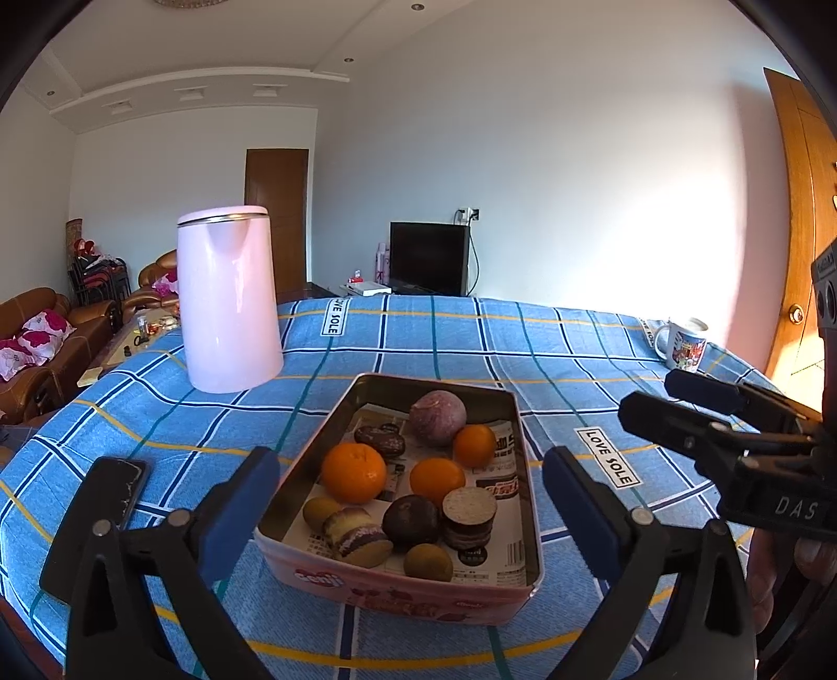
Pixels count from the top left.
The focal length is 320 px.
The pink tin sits 118 millimetres from the camera.
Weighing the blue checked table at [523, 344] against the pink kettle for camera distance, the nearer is the pink kettle.
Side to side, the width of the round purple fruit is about 42 millimetres.
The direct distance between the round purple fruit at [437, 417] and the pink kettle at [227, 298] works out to 256 millimetres.
